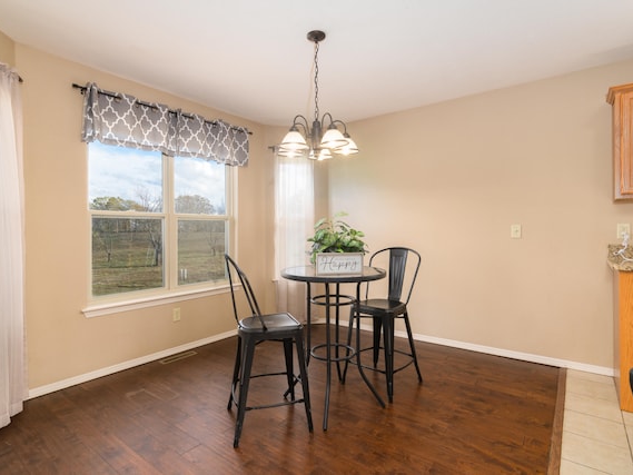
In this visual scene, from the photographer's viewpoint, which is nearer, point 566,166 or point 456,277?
point 566,166

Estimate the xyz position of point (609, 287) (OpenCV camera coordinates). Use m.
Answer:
(2.29, 0.39, 2.79)

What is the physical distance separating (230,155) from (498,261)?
9.37ft

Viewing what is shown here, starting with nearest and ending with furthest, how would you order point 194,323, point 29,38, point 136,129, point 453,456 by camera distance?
point 453,456, point 29,38, point 136,129, point 194,323

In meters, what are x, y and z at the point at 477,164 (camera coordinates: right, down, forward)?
(1.53, -0.70, 3.35)

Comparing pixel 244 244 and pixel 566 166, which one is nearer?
pixel 566 166

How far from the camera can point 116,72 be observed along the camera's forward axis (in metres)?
2.84

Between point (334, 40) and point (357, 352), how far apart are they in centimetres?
212

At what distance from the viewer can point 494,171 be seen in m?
3.27

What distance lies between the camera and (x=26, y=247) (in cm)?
239

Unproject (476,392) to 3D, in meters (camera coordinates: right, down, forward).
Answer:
(1.14, 1.10, 2.52)

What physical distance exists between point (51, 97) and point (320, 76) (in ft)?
6.62

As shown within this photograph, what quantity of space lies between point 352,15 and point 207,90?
64.8 inches

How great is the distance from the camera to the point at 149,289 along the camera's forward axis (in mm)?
3196

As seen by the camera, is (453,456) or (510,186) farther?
(510,186)

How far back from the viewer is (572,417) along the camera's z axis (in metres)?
2.18

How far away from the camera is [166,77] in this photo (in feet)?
9.65

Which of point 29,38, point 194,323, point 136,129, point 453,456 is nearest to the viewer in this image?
point 453,456

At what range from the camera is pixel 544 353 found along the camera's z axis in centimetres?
305

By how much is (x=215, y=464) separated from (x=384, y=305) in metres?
1.47

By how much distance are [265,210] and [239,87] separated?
148 cm

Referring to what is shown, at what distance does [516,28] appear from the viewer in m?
2.27

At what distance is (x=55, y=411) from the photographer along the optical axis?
7.39ft
